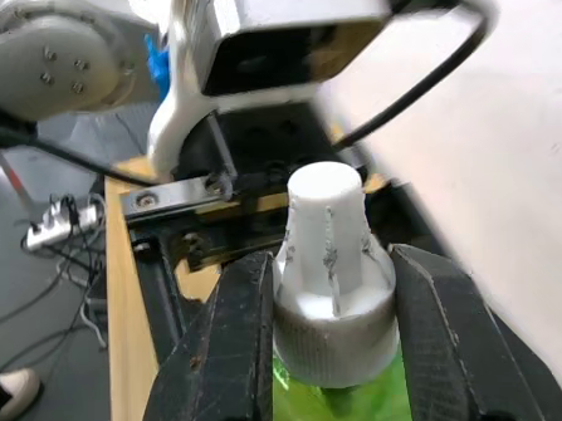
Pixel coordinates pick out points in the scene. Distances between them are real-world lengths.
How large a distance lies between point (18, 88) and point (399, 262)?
0.596 ft

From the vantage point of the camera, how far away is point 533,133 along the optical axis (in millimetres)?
331

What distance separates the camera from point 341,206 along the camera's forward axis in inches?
3.31

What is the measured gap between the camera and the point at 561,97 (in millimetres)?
301

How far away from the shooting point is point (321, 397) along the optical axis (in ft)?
0.34

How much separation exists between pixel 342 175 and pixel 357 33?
4.0cm

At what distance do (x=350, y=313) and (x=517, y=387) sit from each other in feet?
0.11

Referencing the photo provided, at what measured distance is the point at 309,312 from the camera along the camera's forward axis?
8.9 centimetres

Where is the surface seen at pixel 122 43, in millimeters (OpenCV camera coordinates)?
(-62, -65, 192)

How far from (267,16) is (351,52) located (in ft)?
0.10

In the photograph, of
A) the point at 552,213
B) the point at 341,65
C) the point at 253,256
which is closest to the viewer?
the point at 253,256

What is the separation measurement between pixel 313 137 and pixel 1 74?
13.4 cm

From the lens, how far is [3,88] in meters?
0.20

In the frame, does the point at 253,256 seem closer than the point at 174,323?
Yes

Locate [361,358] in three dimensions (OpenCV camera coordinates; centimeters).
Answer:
(1.5, 2.8, 9.4)

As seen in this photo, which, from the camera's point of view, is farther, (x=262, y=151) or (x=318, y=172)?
(x=262, y=151)

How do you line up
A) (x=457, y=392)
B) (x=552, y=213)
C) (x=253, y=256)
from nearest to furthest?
(x=457, y=392)
(x=253, y=256)
(x=552, y=213)

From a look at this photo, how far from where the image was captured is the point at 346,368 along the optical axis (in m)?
0.10

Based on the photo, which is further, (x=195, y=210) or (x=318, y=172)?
(x=195, y=210)

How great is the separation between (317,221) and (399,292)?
0.02 m

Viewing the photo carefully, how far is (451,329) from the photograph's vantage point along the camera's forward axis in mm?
67

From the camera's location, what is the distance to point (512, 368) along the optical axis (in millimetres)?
63

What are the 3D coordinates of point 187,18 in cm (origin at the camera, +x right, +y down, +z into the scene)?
(-2.1, -4.4, 11.3)
